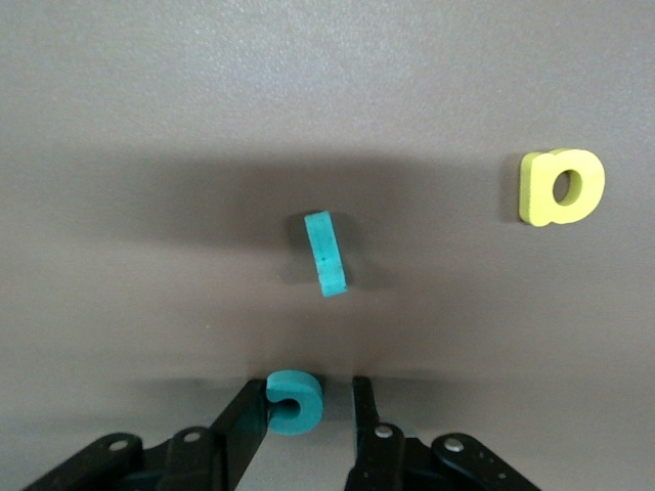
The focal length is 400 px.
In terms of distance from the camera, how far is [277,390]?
5.60 inches

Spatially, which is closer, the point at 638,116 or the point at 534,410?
the point at 638,116

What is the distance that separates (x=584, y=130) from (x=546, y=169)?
0.065 ft

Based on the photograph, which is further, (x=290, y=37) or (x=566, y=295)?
(x=566, y=295)

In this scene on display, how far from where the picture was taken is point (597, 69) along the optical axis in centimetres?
12.3

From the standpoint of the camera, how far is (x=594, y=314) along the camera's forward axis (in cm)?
15.0

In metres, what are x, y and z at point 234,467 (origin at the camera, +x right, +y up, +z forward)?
(-0.030, -0.068, 0.123)

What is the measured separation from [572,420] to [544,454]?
0.77 inches

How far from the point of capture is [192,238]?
132 millimetres

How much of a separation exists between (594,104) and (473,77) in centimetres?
4.2

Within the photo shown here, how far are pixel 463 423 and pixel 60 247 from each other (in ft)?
0.539

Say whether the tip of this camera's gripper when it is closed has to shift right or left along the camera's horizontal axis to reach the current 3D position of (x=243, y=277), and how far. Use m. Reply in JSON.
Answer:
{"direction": "left", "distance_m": 0.020}

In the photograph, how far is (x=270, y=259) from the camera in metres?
0.136

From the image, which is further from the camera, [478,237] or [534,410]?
[534,410]

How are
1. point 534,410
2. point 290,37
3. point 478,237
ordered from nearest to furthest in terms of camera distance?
point 290,37, point 478,237, point 534,410

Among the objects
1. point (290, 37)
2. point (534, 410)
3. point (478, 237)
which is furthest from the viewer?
point (534, 410)

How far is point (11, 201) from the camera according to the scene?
0.125 metres

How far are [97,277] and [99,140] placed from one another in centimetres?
4.6

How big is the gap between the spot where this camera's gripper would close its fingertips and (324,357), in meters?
0.028

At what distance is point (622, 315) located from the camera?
151 millimetres

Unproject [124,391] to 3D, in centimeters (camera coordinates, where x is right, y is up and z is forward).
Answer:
(-7.8, -5.3, 14.8)

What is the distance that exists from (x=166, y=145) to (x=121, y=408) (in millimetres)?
101

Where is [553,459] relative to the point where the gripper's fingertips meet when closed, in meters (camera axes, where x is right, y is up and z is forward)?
(0.107, -0.029, 0.007)

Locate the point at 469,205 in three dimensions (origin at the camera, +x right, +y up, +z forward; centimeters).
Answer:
(4.7, 1.5, 13.4)

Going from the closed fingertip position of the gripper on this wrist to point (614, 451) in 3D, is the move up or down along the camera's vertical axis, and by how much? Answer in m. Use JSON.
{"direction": "down", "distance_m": 0.026}

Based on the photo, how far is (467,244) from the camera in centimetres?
13.9

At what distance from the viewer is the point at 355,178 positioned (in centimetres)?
12.9
